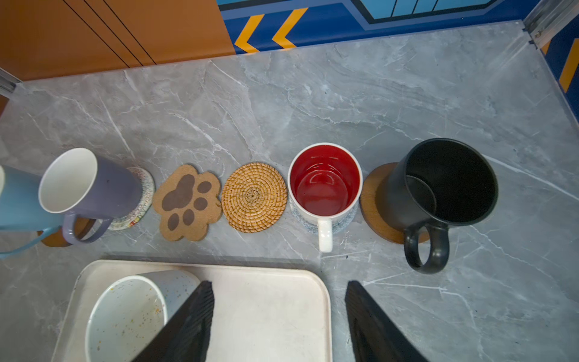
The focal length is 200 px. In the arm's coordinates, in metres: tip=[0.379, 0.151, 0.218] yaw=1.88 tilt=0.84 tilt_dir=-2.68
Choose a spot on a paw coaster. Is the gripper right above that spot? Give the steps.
Paw coaster: pixel (188, 202)
Going straight down, the gripper lands at: (303, 268)
Offset right in the image ~ -0.186 m
Offset up in the image ~ 0.093 m
Image right, in the arm's axes = (cos(yaw), sin(yaw)) = (cos(1.88), sin(1.88)) = (-0.304, 0.953)
Image up, in the arm's axes = (-sin(yaw), cos(yaw)) = (-0.953, -0.304)
Move = offset right * image right + offset up * image up = -0.186 * (-0.304, 0.953) + 0.093 * (-0.953, -0.304) = (-0.032, -0.206) m
Goal = tip + move = (0.379, 0.151) + (-0.032, -0.206) = (0.347, -0.055) m
Length of the move = sqrt((-0.032)**2 + (-0.206)**2) = 0.208 m
Lined up (within 0.02 m)? 0.208 >= 0.02, so no
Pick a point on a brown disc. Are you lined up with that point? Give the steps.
Brown disc: pixel (371, 200)
Going straight down, the gripper lands at: (303, 268)
Offset right in the image ~ 0.100 m
Offset up in the image ~ 0.083 m
Image right, in the arm's axes = (cos(yaw), sin(yaw)) = (cos(1.88), sin(1.88)) = (-0.304, 0.953)
Image up, in the arm's axes = (-sin(yaw), cos(yaw)) = (-0.953, -0.304)
Move = offset right * image right + offset up * image up = 0.100 * (-0.304, 0.953) + 0.083 * (-0.953, -0.304) = (-0.109, 0.070) m
Goal = tip + move = (0.379, 0.151) + (-0.109, 0.070) = (0.270, 0.221) m
Length of the move = sqrt((-0.109)**2 + 0.070**2) = 0.130 m
Lined up (within 0.02 m)? 0.130 >= 0.02, so no
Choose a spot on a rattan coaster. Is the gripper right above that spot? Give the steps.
Rattan coaster: pixel (254, 197)
Going straight down, the gripper lands at: (303, 268)
Offset right in the image ~ -0.074 m
Offset up in the image ~ 0.096 m
Image right, in the arm's axes = (cos(yaw), sin(yaw)) = (cos(1.88), sin(1.88)) = (-0.304, 0.953)
Image up, in the arm's axes = (-sin(yaw), cos(yaw)) = (-0.953, -0.304)
Move = offset right * image right + offset up * image up = -0.074 * (-0.304, 0.953) + 0.096 * (-0.953, -0.304) = (-0.069, -0.100) m
Goal = tip + move = (0.379, 0.151) + (-0.069, -0.100) = (0.310, 0.051) m
Length of the move = sqrt((-0.069)**2 + (-0.100)**2) = 0.121 m
Lined up (within 0.02 m)? 0.121 >= 0.02, so no
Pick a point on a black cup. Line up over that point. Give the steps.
Black cup: pixel (438, 188)
Going straight down, the gripper lands at: (303, 268)
Offset right in the image ~ 0.179 m
Offset up in the image ~ 0.091 m
Image right, in the arm's axes = (cos(yaw), sin(yaw)) = (cos(1.88), sin(1.88)) = (-0.304, 0.953)
Image up, in the arm's axes = (-sin(yaw), cos(yaw)) = (-0.953, -0.304)
Move = offset right * image right + offset up * image up = 0.179 * (-0.304, 0.953) + 0.091 * (-0.953, -0.304) = (-0.141, 0.143) m
Goal = tip + move = (0.379, 0.151) + (-0.141, 0.143) = (0.238, 0.294) m
Length of the move = sqrt((-0.141)**2 + 0.143**2) = 0.201 m
Already lined up (within 0.02 m)? 0.201 >= 0.02, so no
